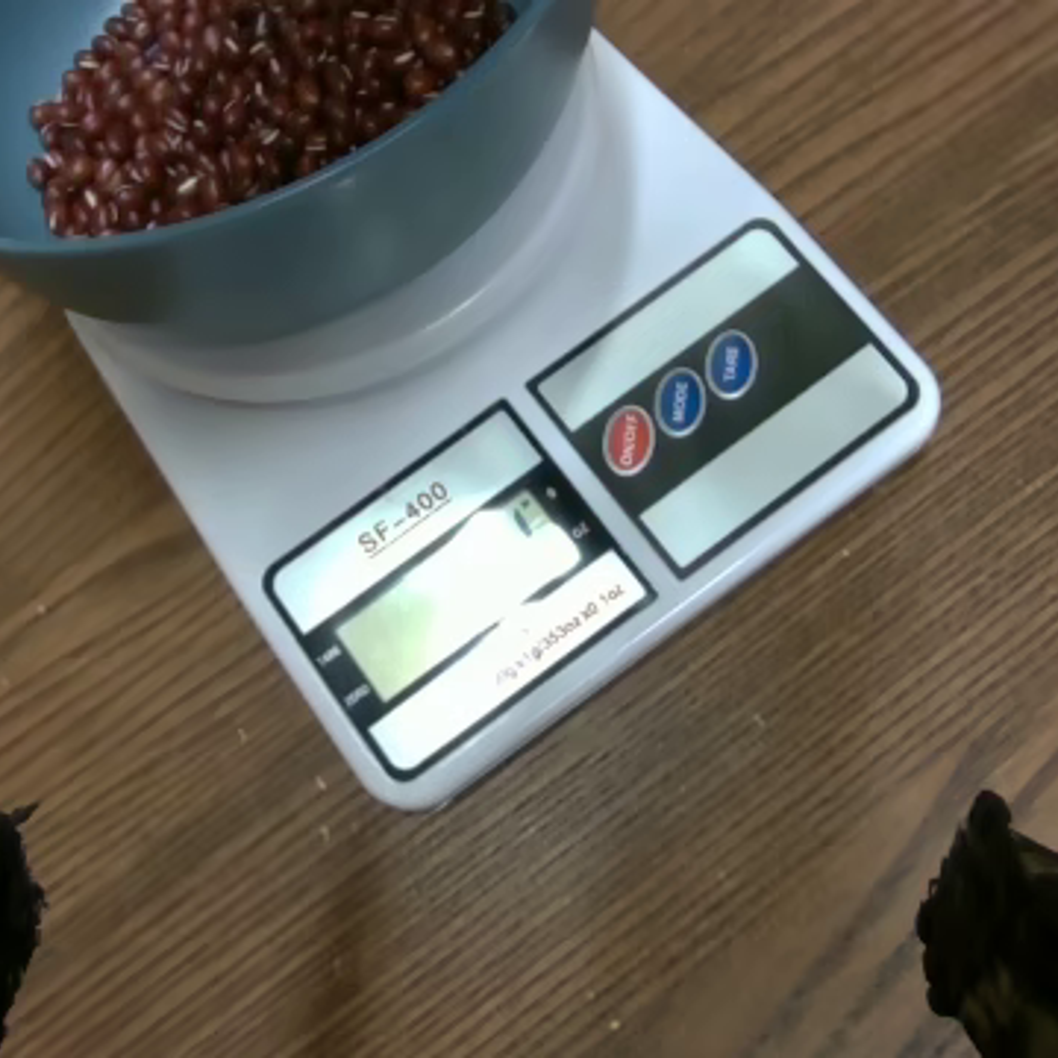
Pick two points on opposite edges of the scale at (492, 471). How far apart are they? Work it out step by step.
Real size ≈ 15.0 cm
Edges: (229, 581), (779, 208)
Size in the image = sqrt((779 - 229)^2 + (581 - 208)^2) = 665 px
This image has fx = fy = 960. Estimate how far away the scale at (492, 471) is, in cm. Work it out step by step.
Depth = focal length * real size / size in the image = 960 * 15.0 / 665 = 21.7 cm
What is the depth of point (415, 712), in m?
0.20
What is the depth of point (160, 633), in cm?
23.2
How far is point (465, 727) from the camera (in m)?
0.20
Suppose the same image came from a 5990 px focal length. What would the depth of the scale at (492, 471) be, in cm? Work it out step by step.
Depth = focal length * real size / size in the image = 5990 * 15.0 / 665 = 135.1 cm
